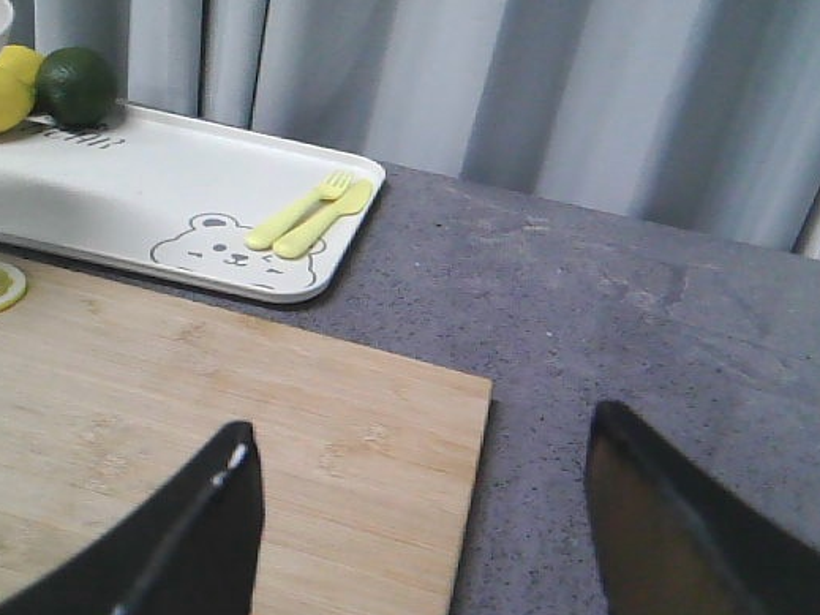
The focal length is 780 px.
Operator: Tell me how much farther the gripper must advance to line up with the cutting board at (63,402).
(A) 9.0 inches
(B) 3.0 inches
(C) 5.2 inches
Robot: A
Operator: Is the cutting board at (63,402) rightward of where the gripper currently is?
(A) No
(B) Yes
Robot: A
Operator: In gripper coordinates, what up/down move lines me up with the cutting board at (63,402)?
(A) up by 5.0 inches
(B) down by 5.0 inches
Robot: B
